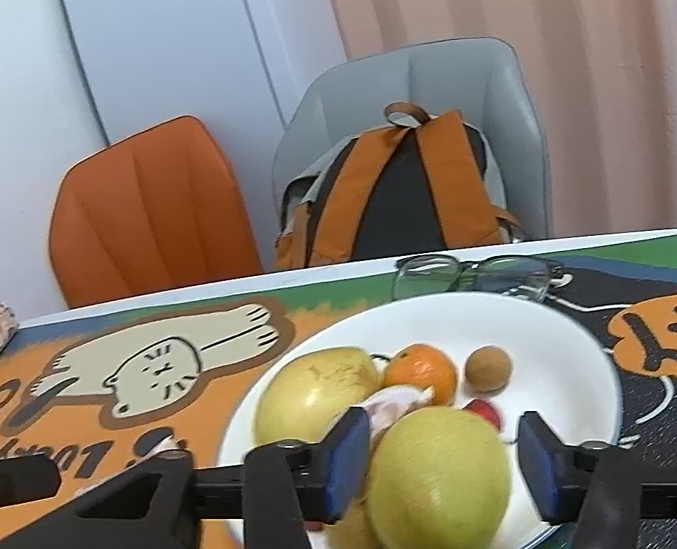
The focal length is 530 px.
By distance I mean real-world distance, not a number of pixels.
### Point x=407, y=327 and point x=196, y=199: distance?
It's about 87.1 cm.

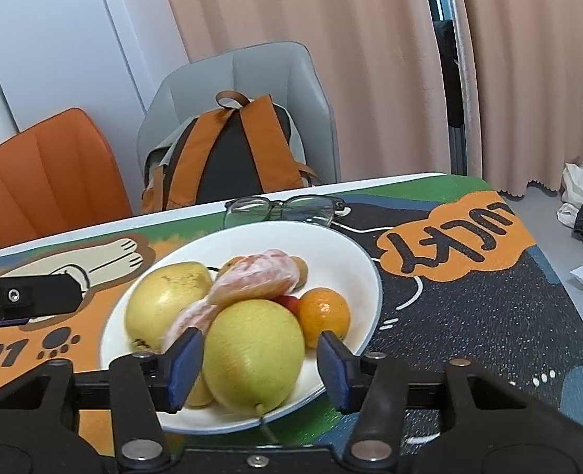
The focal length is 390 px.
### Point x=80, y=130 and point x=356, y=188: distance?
It's about 88.4 cm.

